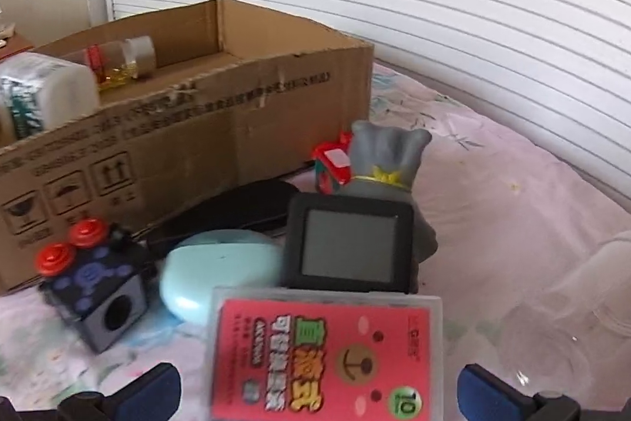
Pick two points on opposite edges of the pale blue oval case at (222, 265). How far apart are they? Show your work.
Actual size ≈ 5.6 cm
Edge pixels: (162, 302), (270, 238)
Apparent size = √((270 - 162)² + (302 - 238)²) = 126 px
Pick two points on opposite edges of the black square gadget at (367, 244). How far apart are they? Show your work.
Actual size ≈ 5.3 cm
Edge pixels: (285, 239), (414, 247)
Apparent size = √((414 - 285)² + (247 - 239)²) = 129 px
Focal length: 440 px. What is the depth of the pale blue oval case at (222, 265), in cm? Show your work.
Depth = focal length · actual size / apparent size = 440 · 5.6 / 126 = 19.6 cm
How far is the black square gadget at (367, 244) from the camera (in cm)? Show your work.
Depth = focal length · actual size / apparent size = 440 · 5.3 / 129 = 18.1 cm
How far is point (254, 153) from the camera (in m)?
0.24
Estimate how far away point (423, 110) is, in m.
0.34
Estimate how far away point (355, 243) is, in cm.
17.8
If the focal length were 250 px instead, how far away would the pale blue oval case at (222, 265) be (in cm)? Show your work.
Depth = focal length · actual size / apparent size = 250 · 5.6 / 126 = 11.1 cm
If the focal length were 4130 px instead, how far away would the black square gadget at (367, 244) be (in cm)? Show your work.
Depth = focal length · actual size / apparent size = 4130 · 5.3 / 129 = 169.7 cm
